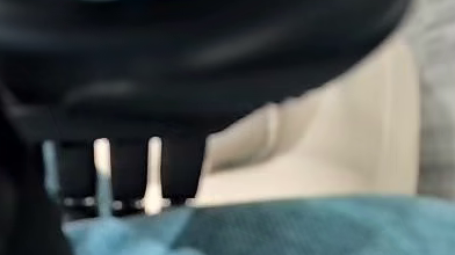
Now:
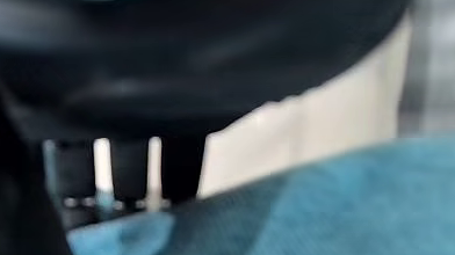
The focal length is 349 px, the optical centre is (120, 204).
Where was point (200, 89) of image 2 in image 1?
on the gripper
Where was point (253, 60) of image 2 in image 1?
on the gripper
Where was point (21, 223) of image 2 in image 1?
on the gripper
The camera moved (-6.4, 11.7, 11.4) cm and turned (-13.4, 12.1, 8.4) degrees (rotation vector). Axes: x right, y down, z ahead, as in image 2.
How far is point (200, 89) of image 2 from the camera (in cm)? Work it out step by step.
Match in image 1: it moves with the camera, so can't triangulate
Estimated depth ≈ 6.7 cm
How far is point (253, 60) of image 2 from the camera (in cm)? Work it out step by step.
Match in image 1: it moves with the camera, so can't triangulate
Estimated depth ≈ 6.1 cm
